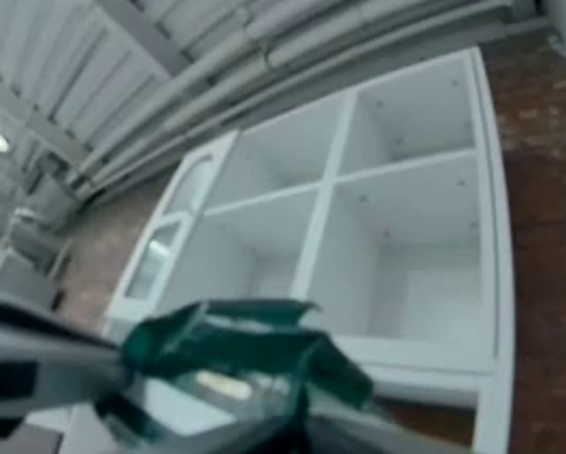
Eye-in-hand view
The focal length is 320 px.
- Can you tell if the spot at (350, 22) is closer to the camera than the spot at (192, 139)?
- yes
- Range to the green wrapper at (228, 346)?
- Somewhere near 141 mm.
- 200 mm — is the spot at (562, 348) closer than that to the camera?
- no
